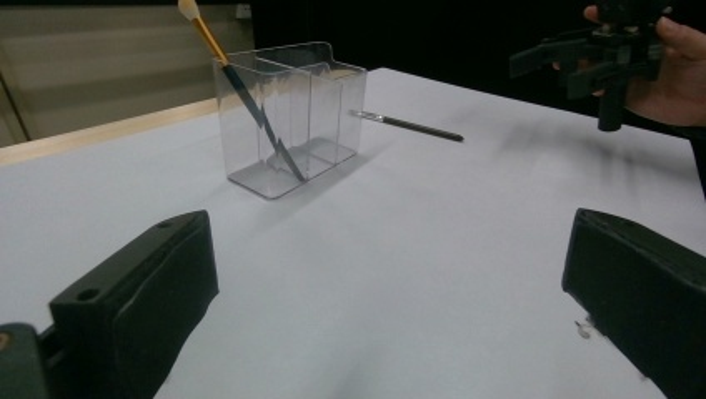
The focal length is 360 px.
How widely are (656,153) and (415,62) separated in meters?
0.95

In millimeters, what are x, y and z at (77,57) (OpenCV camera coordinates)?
(-943, -487, 1222)

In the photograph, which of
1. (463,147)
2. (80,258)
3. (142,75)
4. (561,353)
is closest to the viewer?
(561,353)

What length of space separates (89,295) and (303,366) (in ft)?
0.45

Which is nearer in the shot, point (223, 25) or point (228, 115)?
point (228, 115)

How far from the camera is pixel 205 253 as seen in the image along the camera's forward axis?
8.0 centimetres

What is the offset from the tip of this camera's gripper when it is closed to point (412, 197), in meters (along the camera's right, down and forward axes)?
(0.041, -0.010, 0.202)

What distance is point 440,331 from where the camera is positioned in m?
0.20

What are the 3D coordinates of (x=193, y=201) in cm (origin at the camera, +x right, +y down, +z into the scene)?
(-12.4, 0.2, 28.1)

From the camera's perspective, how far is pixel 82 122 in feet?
4.29

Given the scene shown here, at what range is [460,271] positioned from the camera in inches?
9.42

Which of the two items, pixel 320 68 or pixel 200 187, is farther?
pixel 200 187

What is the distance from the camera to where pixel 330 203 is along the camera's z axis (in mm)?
295

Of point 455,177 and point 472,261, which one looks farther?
point 455,177

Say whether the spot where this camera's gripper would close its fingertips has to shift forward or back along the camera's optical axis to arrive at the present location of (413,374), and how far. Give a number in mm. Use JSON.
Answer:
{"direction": "forward", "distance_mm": 61}

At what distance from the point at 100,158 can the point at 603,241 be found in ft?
1.24

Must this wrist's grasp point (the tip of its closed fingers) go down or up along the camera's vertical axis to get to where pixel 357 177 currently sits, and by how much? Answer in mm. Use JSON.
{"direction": "up", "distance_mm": 28}

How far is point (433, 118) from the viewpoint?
0.49 meters

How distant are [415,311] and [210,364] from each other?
111 millimetres

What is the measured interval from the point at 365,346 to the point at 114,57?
61.37 inches

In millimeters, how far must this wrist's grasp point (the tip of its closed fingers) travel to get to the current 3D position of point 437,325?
114

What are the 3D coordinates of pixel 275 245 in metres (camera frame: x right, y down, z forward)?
(-0.053, 0.031, 0.245)

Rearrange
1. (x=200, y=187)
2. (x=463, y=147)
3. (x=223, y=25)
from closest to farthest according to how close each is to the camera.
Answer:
(x=200, y=187) < (x=463, y=147) < (x=223, y=25)

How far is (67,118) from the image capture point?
1.26m

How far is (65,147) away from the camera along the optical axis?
38.0cm

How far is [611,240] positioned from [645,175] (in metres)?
0.42

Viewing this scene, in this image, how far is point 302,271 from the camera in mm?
226
